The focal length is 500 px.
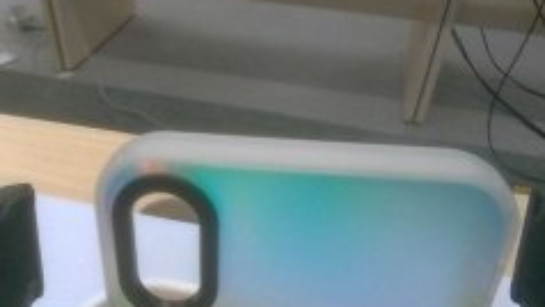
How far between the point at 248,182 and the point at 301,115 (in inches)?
59.57

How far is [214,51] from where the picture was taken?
190.3cm

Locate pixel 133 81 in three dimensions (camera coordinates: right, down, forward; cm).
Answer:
(-47.6, -24.7, 167.7)

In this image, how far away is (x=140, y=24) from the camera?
205.3cm

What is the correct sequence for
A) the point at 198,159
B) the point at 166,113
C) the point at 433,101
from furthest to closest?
the point at 433,101
the point at 166,113
the point at 198,159

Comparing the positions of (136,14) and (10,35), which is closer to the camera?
(10,35)

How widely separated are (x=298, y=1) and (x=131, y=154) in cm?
146.5

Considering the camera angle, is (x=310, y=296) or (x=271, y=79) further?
(x=271, y=79)

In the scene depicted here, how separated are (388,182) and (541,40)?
1.692 meters

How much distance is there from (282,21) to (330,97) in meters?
0.632

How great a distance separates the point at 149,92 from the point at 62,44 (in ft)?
1.151

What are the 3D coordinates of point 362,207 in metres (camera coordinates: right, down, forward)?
(0.015, 0.009, 0.086)

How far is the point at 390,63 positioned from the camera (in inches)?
76.70

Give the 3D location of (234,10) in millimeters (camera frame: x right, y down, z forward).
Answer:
(-174, -642, 2246)

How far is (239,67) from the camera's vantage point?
181.7cm

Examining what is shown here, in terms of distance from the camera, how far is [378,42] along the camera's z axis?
2097mm

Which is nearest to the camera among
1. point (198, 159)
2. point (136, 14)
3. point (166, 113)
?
point (198, 159)

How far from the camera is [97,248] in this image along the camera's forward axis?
0.838 ft

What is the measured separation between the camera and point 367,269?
92mm

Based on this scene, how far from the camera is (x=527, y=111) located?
1691 mm

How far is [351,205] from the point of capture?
86 millimetres

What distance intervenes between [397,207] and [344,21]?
2245mm

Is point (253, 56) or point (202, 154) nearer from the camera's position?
point (202, 154)
